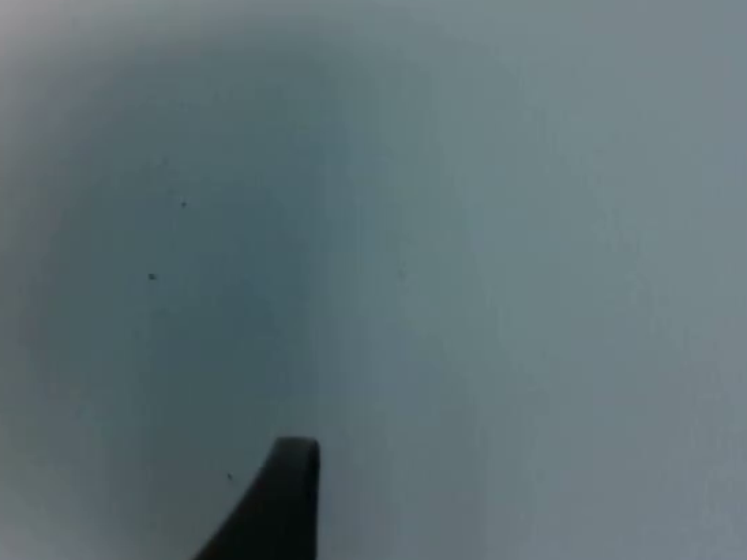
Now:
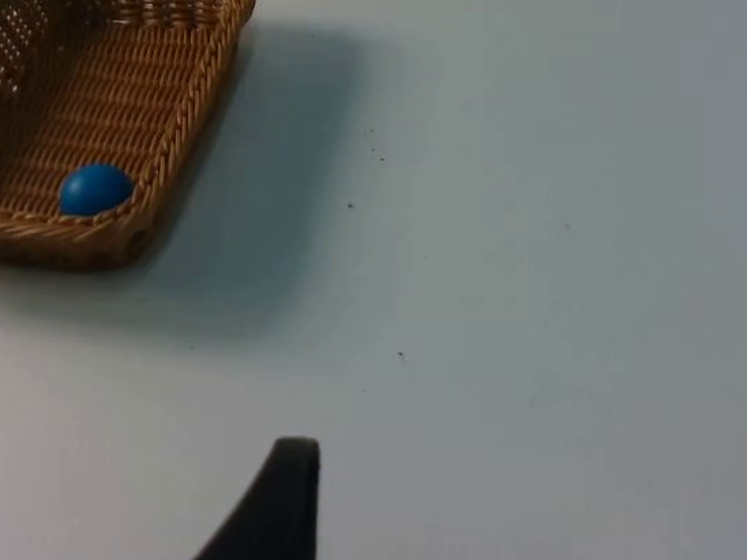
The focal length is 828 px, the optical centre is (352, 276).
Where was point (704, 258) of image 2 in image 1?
[542, 345]
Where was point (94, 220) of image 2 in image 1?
out of view
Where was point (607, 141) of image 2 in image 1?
[434, 190]
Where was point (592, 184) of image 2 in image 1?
[421, 255]
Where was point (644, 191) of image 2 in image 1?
[476, 259]
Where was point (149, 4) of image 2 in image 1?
out of view
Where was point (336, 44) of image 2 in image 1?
[107, 66]
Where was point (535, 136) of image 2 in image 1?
[354, 191]
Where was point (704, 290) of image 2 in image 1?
[543, 390]
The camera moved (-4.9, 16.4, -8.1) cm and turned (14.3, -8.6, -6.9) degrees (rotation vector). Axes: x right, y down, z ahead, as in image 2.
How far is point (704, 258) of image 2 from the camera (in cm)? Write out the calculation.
In image 1: (542, 345)
Lens distortion: small
With the camera's turn undone = (542, 345) rotated by (-14.3, 8.6, 6.9) degrees = (671, 605)
Disparity in y = 605 - 258 = 347 px
Pixels from centre = 605 - 276 = 329 px
Depth = (focal length * move down - pixels from centre * move ahead) / disparity = (828 * 16.4 - 329 * (-8.1)) / 347 = (13579.2 - (-2664.9)) / 347 = 16244.1 / 347 = 46.8 cm
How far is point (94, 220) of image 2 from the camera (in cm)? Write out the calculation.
In image 1: out of view, so can't triangulate
Depth ~ 44.8 cm
